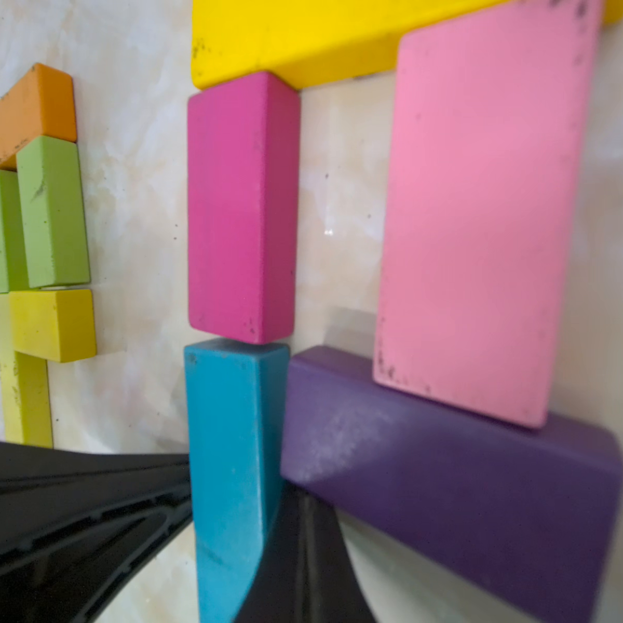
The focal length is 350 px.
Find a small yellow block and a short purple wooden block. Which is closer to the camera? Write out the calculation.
Small yellow block: at (50, 314), depth ~ 15.6 cm
Short purple wooden block: at (500, 498), depth ~ 5.9 cm
Depths: 5.9 < 15.6
Answer: short purple wooden block
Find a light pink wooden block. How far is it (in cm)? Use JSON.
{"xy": [493, 70], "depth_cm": 5.5}
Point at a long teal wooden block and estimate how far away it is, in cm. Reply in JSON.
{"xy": [236, 375], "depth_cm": 8.8}
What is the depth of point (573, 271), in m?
0.06
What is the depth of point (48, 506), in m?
0.09
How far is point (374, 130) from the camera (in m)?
0.08
